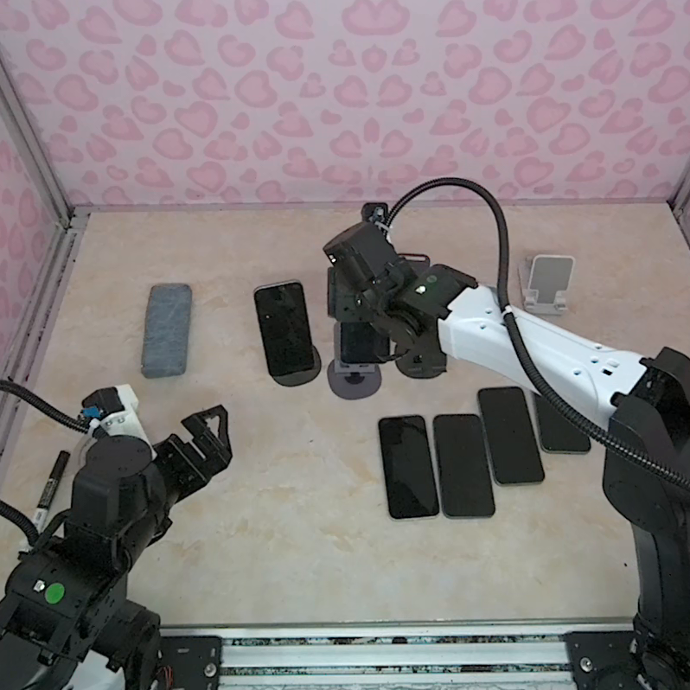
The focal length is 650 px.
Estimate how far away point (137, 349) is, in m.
1.013
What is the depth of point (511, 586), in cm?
81.2
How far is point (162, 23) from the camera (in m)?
0.980
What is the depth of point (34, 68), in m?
1.028
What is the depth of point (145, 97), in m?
1.076
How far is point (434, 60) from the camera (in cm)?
103.7
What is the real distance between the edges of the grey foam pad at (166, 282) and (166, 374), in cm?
16.0
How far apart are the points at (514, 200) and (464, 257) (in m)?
0.197
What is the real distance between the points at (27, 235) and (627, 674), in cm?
110.7
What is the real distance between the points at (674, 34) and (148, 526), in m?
1.002
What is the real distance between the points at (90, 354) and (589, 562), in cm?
77.7
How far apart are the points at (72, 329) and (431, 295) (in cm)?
68.0
